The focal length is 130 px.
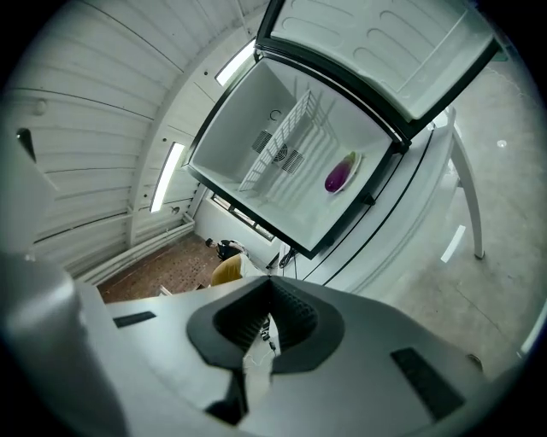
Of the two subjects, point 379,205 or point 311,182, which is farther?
point 311,182

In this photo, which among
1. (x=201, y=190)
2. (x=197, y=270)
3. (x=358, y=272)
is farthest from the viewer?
(x=201, y=190)

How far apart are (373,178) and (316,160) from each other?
0.807ft

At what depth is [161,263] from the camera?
219.8 centimetres

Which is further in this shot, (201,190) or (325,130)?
(201,190)

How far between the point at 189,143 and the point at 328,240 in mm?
2791

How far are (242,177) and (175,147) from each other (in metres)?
1.719

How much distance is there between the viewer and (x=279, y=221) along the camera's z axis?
36.1 centimetres

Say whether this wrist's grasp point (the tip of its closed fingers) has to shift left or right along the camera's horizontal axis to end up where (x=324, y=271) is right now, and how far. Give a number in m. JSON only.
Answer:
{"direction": "right", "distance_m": 0.138}

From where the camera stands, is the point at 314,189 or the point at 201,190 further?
the point at 201,190

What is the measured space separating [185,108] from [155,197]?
145.6cm

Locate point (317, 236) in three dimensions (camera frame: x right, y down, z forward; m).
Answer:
(0.120, 0.058, 0.335)

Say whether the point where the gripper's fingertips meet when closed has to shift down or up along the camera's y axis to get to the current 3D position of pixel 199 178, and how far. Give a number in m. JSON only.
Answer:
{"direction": "up", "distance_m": 0.155}

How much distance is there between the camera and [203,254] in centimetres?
314.2

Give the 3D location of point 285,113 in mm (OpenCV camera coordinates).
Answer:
(51, -405, 430)

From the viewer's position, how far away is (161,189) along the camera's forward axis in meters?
1.628

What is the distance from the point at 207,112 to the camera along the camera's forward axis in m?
1.815

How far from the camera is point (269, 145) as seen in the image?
0.325m

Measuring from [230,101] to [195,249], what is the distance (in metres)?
3.655

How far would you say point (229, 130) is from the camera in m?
0.348

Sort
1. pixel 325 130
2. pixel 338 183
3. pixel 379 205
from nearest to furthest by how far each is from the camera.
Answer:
pixel 379 205 → pixel 338 183 → pixel 325 130

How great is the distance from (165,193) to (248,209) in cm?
225.8

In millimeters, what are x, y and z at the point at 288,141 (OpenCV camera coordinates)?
(60, -287, 456)

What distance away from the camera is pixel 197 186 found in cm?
319.1

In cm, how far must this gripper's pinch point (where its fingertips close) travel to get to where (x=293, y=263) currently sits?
41.4

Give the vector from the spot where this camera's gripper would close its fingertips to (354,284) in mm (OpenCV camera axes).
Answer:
(162, 79, 99)

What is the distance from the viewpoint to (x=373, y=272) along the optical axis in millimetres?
187
